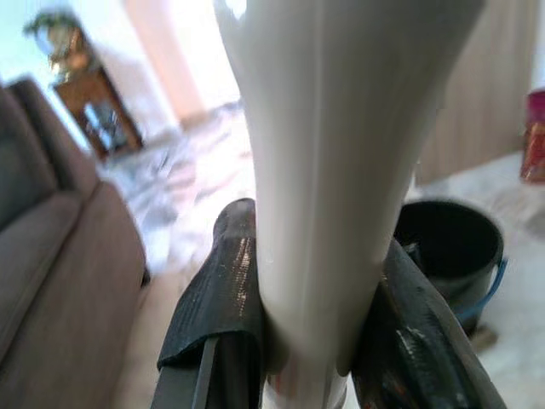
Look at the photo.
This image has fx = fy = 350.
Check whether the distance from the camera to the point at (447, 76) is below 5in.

yes

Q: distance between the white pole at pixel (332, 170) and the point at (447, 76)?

1.0in

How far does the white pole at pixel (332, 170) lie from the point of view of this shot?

2.3in

